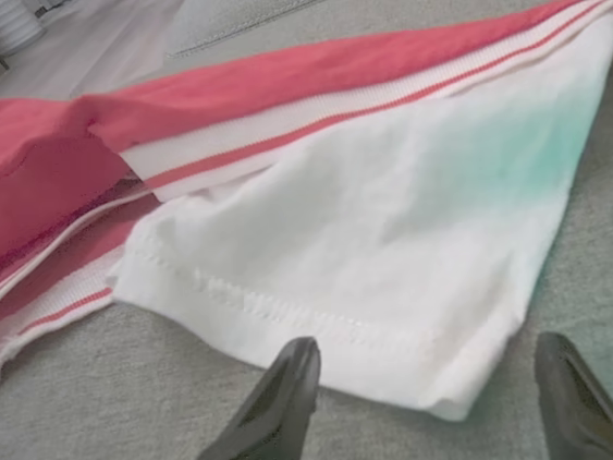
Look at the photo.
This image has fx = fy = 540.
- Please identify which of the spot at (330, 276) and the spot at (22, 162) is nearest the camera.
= spot at (330, 276)
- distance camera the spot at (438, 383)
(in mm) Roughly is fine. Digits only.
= 102
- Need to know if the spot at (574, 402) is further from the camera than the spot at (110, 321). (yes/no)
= no
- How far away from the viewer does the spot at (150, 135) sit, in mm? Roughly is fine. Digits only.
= 185
